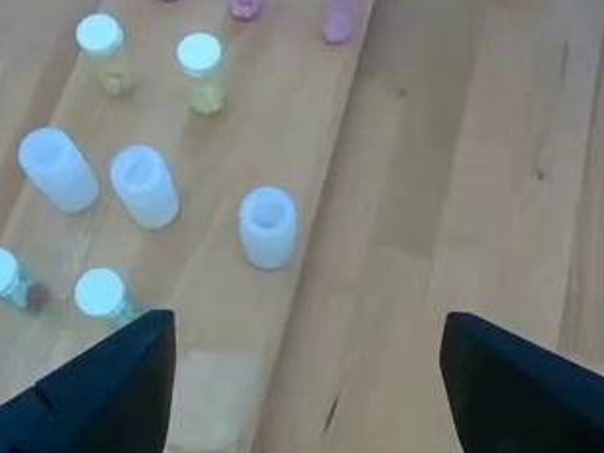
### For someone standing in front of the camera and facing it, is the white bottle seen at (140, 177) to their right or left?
Right

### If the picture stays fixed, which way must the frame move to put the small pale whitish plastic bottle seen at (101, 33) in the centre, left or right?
Left

